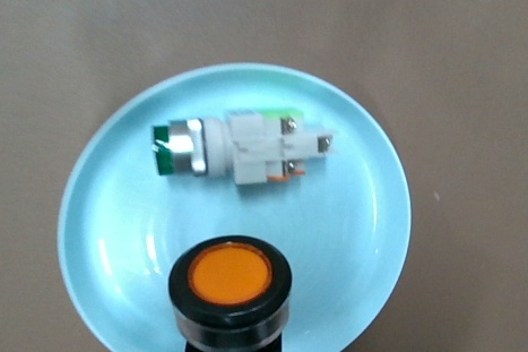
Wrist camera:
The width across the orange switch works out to 2.4 cm.
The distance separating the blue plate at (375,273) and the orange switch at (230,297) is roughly 16.1 cm.
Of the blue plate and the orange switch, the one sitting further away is the blue plate.
